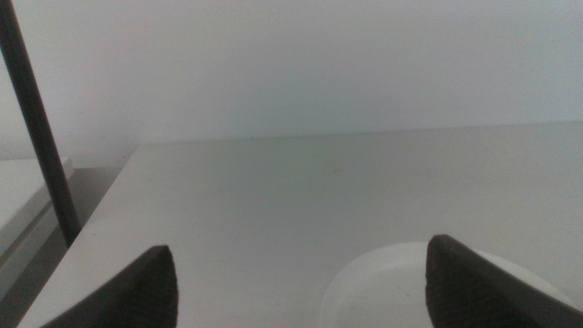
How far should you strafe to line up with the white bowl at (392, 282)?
8.0 centimetres to the right
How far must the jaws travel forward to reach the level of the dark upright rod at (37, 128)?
about 28.1 centimetres
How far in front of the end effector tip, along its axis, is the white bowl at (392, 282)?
about 18.4 centimetres
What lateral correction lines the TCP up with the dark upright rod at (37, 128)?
24.4 centimetres to the left
